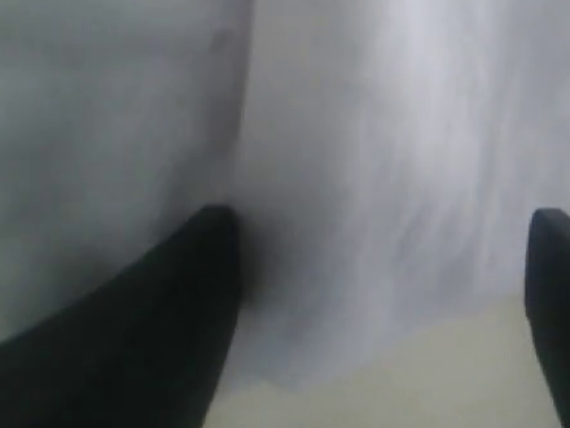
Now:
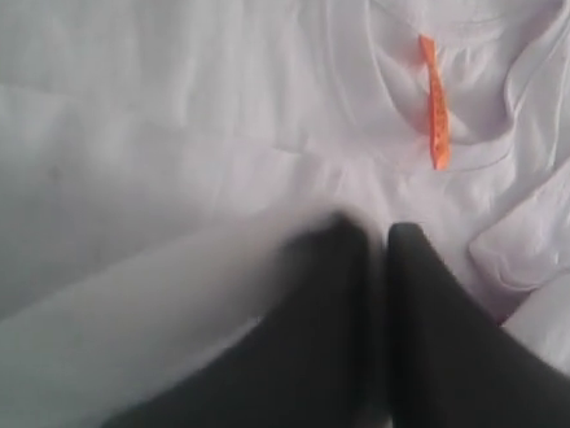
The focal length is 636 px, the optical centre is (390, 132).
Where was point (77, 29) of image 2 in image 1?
out of view
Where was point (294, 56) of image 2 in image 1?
out of view
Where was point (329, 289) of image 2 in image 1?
on the gripper
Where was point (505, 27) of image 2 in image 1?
out of view
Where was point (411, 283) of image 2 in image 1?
on the gripper
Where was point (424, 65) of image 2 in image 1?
out of view
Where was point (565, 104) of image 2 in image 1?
out of view
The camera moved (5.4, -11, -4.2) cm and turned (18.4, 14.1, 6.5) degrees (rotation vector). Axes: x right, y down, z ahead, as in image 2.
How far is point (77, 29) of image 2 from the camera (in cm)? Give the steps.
Same point in image 1: out of view, so can't triangulate
Depth ≈ 14.8 cm
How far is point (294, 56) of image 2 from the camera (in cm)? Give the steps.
Same point in image 1: out of view, so can't triangulate
Depth ≈ 20.4 cm
